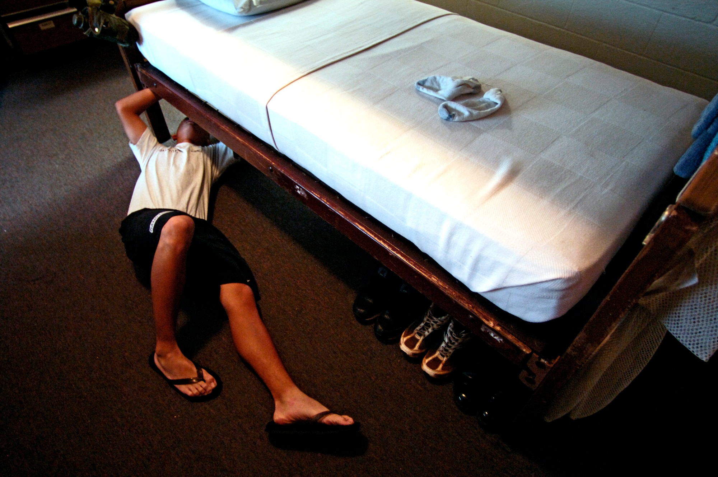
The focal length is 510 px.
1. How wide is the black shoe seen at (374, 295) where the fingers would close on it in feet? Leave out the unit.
0.3
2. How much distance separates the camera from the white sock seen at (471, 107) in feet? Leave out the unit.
4.6
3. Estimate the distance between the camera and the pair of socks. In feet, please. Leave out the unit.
4.7
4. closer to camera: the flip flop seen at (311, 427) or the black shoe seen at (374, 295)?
flip flop
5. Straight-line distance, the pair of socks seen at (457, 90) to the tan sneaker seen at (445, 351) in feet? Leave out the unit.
2.5
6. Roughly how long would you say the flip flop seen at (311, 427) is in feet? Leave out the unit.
0.8
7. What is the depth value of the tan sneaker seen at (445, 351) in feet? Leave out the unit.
4.9
